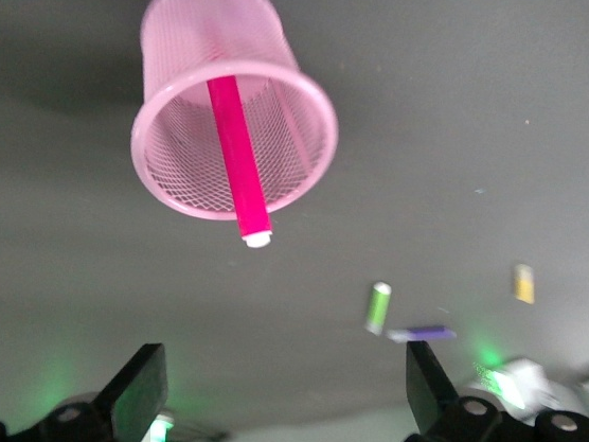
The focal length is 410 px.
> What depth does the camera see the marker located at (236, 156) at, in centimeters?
19.3 centimeters.
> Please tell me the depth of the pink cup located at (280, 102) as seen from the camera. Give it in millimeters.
It's roughly 237 millimeters from the lens.
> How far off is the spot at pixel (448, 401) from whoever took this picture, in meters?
Estimated at 0.112 meters.
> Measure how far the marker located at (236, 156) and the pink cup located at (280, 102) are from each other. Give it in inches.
Best guess: 2.4 inches.
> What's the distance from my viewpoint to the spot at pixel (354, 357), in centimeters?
Maybe 72.5 centimeters.
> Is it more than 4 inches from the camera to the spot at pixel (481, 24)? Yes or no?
Yes.
